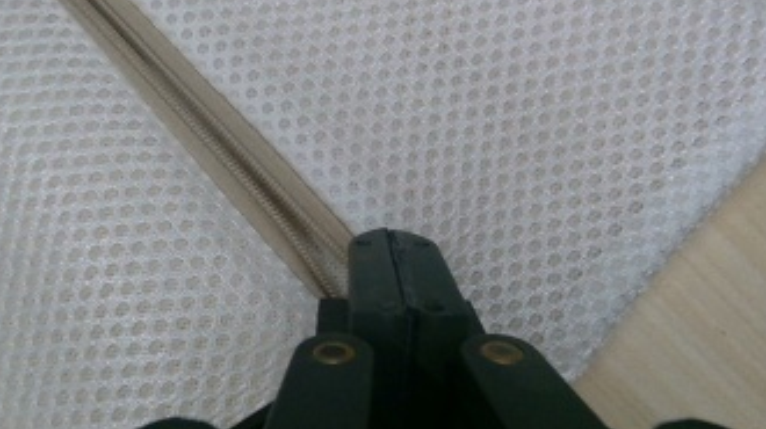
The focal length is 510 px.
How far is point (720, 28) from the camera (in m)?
0.11
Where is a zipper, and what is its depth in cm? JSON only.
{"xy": [237, 140], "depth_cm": 10.3}
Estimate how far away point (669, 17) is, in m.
0.11
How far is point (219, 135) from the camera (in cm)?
10.4
